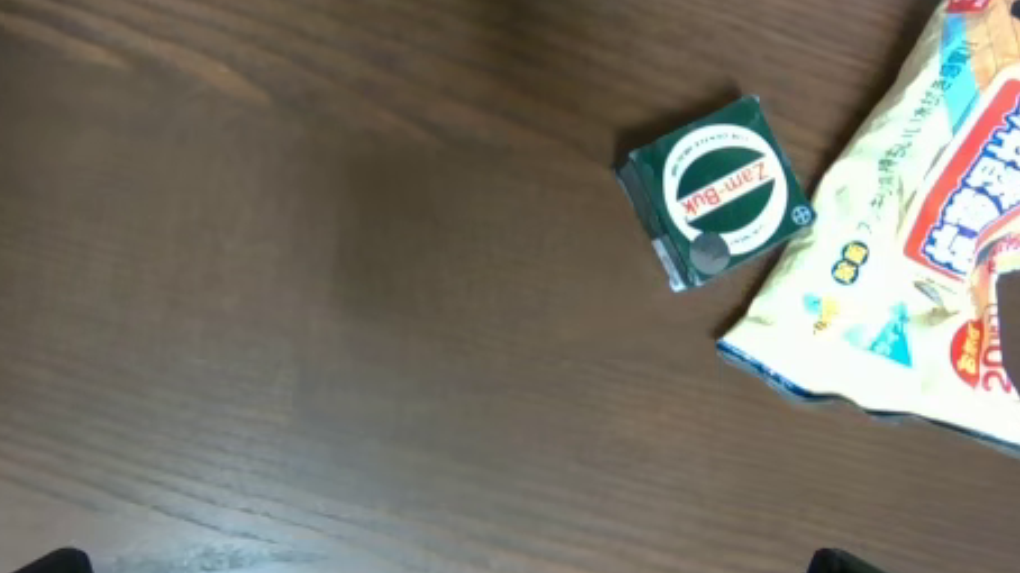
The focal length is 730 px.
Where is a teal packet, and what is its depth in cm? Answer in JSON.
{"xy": [708, 178], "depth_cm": 30.6}
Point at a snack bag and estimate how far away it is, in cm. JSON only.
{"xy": [998, 160], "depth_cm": 28.3}
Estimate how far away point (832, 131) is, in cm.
34.0
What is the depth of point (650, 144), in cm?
30.5
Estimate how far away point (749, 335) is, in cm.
31.4
